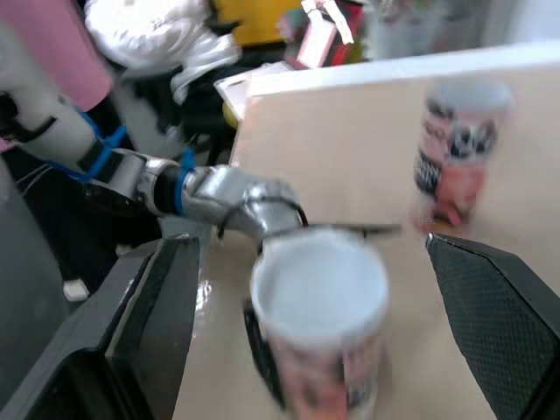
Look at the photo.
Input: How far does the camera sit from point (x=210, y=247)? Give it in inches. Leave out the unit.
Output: 15.3
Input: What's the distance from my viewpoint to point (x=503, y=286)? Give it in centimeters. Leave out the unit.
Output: 6.9
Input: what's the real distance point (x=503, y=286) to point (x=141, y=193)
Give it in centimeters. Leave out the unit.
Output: 38.2
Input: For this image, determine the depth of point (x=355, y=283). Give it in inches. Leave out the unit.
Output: 7.3
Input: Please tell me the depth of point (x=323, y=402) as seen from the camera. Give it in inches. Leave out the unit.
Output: 8.1
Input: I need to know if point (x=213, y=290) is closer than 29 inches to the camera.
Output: yes
